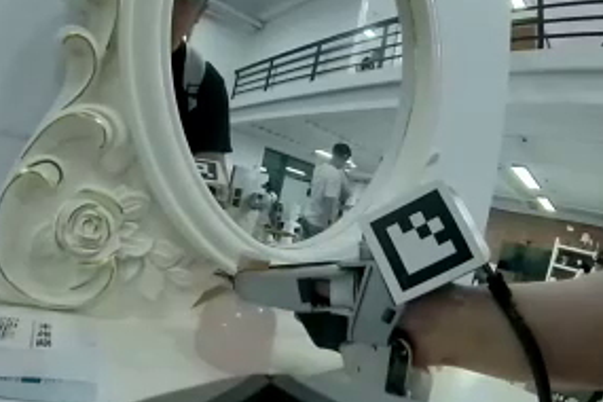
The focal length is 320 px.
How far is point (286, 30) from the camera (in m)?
0.396
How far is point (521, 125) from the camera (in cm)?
290.8
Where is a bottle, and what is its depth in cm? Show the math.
Position in the image: (235, 331)
Endpoints: (198, 330), (274, 337)
Size in the image = sqrt((274 - 198)**2 + (337 - 330)**2) = 76 px
Actual size ~ 7.0 cm
Distance = focal length * actual size / size in the image = 320 * 7.0 / 76 = 29.5 cm
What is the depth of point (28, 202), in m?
0.235
